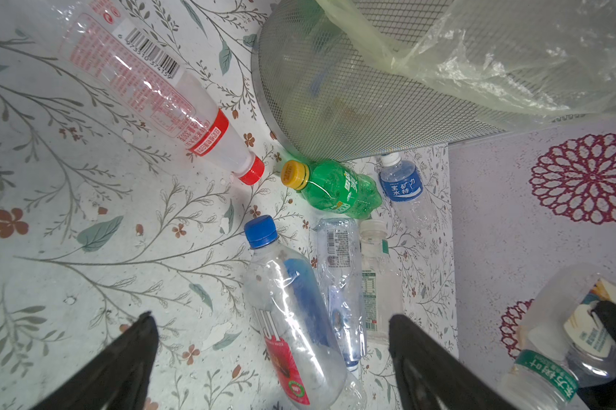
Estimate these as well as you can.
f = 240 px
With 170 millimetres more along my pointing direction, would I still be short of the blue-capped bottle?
No.
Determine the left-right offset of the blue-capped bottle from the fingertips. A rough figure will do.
Right by 7 millimetres.
